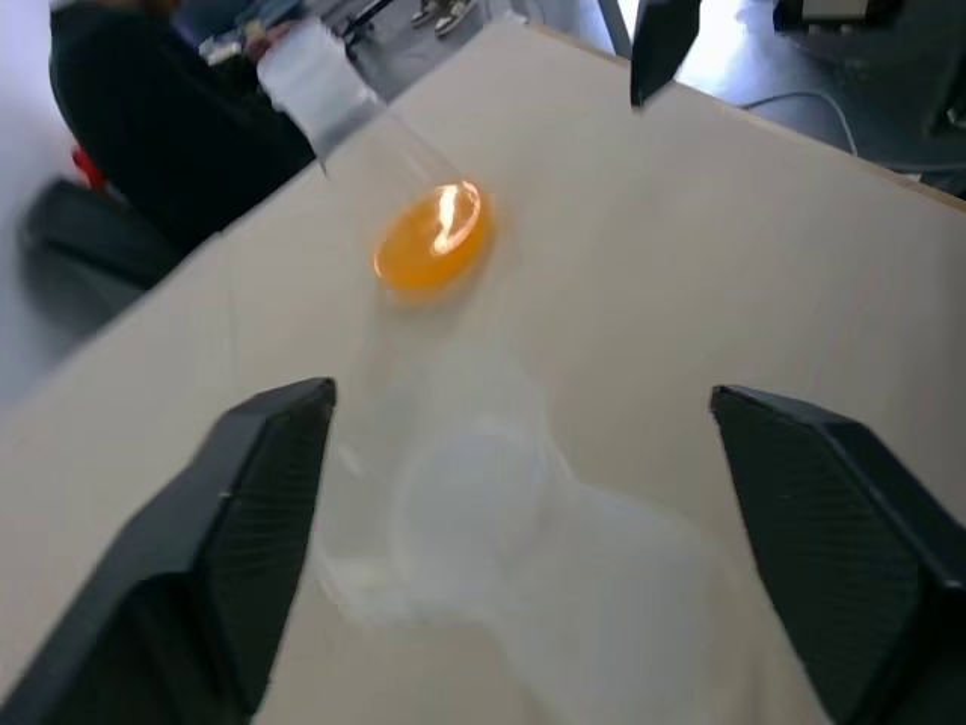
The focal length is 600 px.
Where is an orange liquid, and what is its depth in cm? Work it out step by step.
Position in the image: (441, 234)
Endpoints: (387, 288), (482, 193)
Size in the image = √((482 − 387)² + (288 − 193)²) = 134 px
Real size ≈ 10.7 cm
Distance from the camera = focal length × real size ÷ size in the image = 600 × 10.7 ÷ 134 = 47.9 cm
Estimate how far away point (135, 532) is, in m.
0.06
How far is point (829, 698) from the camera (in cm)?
7.1
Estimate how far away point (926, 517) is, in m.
0.06
